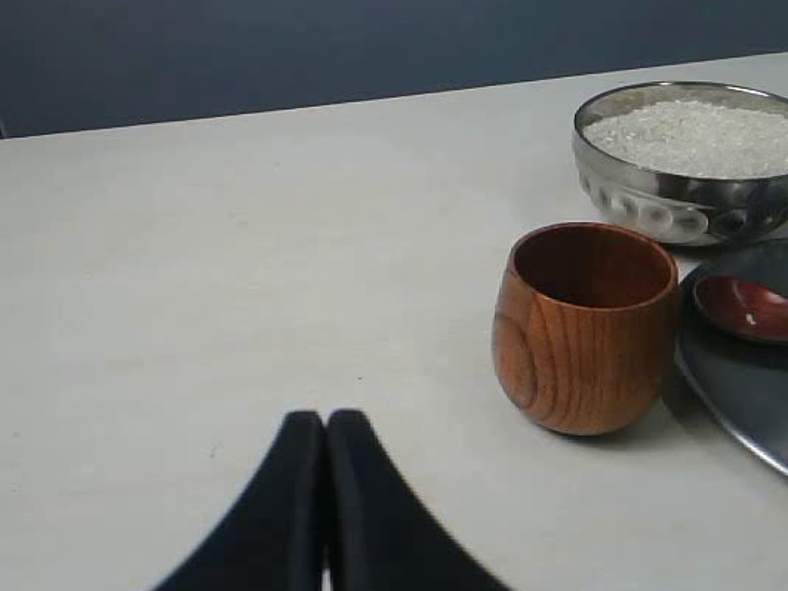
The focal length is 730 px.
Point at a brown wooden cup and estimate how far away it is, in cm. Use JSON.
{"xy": [573, 326], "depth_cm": 28.6}
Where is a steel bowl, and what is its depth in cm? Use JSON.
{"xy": [689, 209], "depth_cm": 39.3}
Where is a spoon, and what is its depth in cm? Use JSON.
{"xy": [738, 305], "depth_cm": 38.0}
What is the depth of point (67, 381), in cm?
39.0
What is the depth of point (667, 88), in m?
0.488
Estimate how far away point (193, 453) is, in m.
0.341
